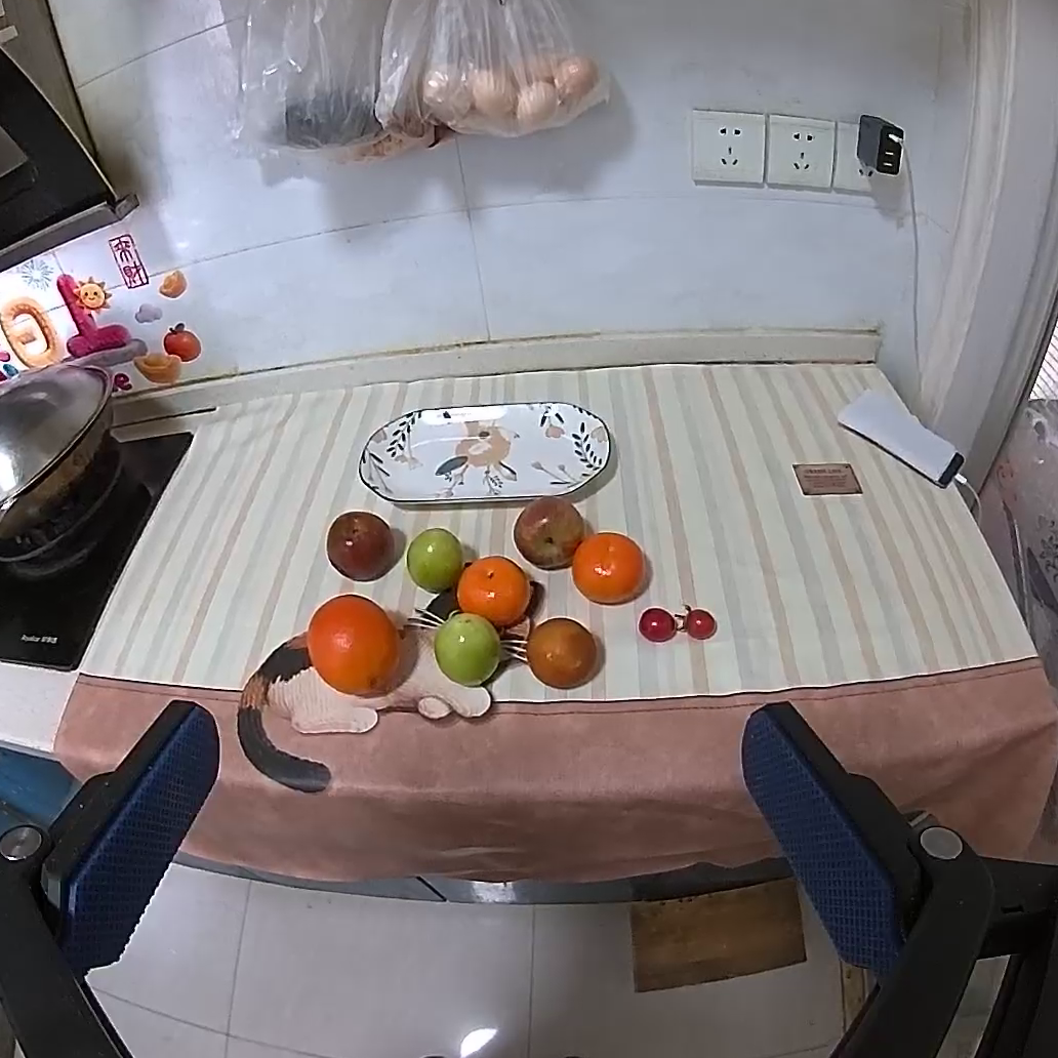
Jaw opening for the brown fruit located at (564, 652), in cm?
About 6.2cm.
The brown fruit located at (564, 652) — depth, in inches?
About 19.1in.
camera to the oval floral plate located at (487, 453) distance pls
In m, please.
About 0.714m.
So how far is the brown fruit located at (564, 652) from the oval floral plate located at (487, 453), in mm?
About 298mm.
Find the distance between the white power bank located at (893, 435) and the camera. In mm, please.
About 638mm.
